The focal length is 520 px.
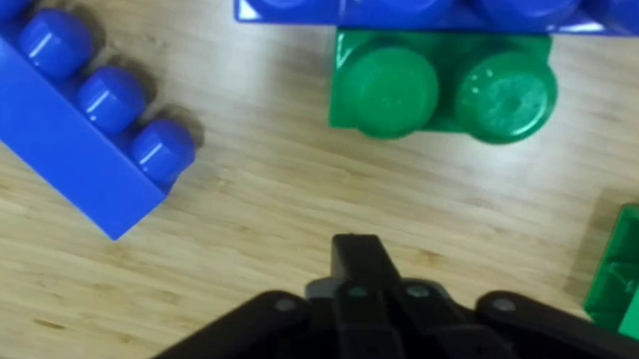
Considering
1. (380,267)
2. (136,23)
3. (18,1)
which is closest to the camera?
(380,267)

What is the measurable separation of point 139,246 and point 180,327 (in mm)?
58

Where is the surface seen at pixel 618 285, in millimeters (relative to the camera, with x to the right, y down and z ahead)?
(143, 51, 263)

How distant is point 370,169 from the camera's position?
0.259m

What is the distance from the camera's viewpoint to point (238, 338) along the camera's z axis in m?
0.103

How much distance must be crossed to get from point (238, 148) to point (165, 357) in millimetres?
165

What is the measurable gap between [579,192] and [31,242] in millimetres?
287

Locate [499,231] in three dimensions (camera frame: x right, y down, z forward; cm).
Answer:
(9.1, 2.7, 27.3)

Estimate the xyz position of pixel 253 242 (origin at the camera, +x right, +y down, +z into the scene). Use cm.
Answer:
(-3.6, 3.4, 27.4)

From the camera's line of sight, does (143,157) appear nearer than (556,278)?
Yes

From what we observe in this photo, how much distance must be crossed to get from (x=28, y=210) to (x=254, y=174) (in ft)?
0.414

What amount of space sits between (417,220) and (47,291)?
0.213 m

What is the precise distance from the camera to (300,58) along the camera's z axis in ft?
0.775

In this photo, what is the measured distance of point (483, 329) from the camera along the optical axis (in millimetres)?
106

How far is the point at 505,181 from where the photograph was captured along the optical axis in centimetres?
26.2

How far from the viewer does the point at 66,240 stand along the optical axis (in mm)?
273

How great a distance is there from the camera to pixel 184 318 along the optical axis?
294 mm

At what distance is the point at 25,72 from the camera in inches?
8.13

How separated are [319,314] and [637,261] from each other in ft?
0.634

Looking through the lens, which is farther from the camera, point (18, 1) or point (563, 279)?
point (563, 279)

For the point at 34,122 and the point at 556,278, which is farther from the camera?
the point at 556,278

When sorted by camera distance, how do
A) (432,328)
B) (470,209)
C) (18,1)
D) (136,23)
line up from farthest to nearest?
(470,209)
(136,23)
(18,1)
(432,328)

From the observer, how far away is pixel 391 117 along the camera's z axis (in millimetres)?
160
